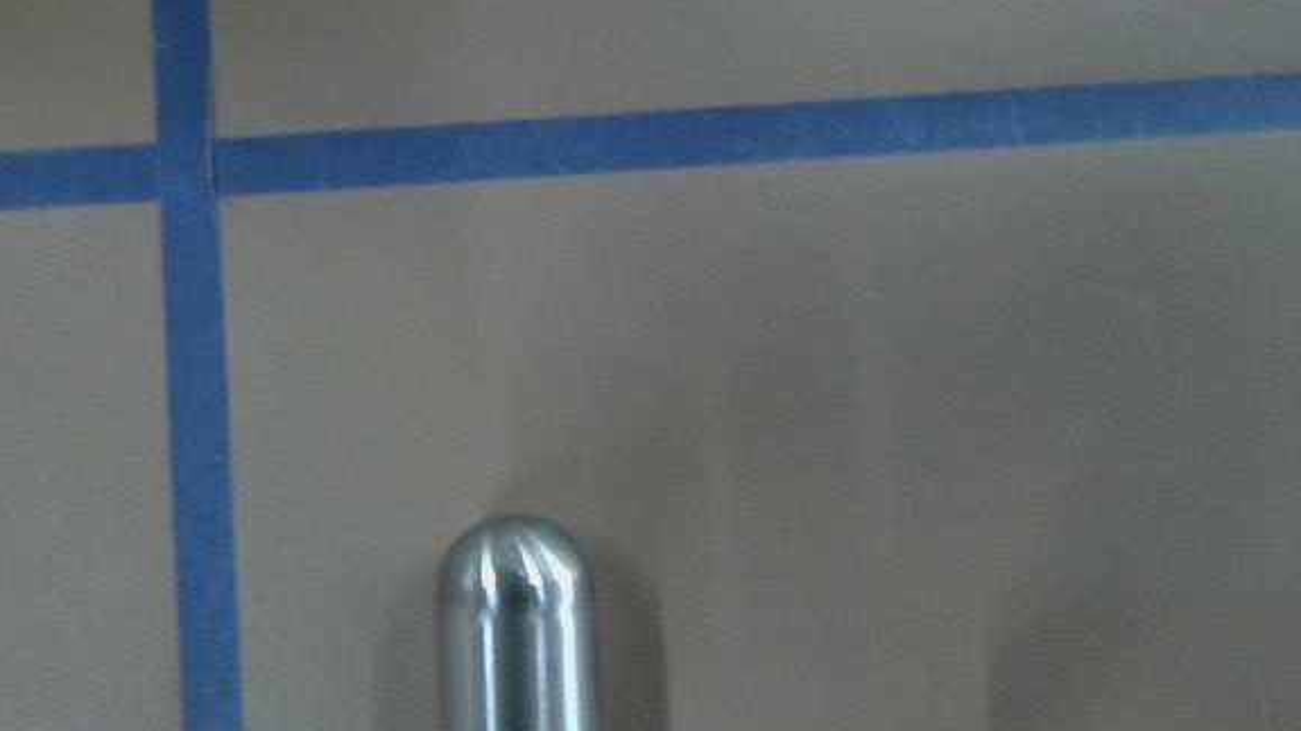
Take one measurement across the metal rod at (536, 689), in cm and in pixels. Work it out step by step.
Real size ≈ 2.4 cm
Edges: (444, 693), (594, 687)
Size in pixels = √((594 - 444)² + (693 - 687)²) = 150 px
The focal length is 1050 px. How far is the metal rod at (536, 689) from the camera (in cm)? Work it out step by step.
Distance = focal length · real size / size in pixels = 1050 · 2.4 / 150 = 16.8 cm
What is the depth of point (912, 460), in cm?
17.3
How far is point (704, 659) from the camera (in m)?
0.17
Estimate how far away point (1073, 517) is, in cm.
17.3
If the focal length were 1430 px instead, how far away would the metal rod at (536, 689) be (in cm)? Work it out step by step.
Distance = focal length · real size / size in pixels = 1430 · 2.4 / 150 = 22.9 cm
